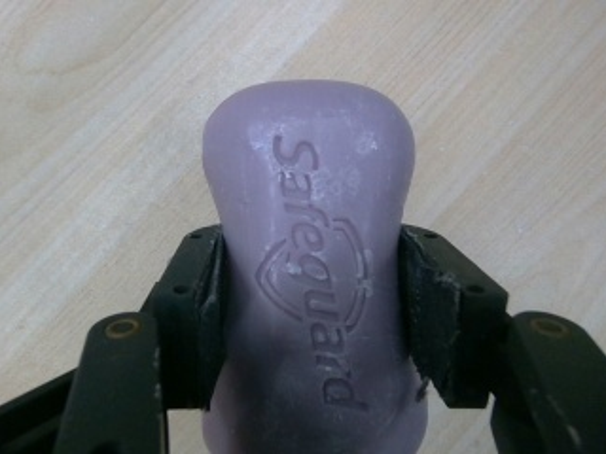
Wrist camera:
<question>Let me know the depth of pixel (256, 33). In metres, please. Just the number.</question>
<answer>0.151</answer>
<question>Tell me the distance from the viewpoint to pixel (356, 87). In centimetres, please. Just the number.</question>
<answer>8.6</answer>
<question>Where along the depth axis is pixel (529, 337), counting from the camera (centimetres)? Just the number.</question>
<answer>6.6</answer>
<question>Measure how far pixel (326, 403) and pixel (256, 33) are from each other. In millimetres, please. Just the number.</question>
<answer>129</answer>
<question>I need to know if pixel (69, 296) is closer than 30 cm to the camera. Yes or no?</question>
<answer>Yes.</answer>
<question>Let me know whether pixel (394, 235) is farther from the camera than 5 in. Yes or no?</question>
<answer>No.</answer>
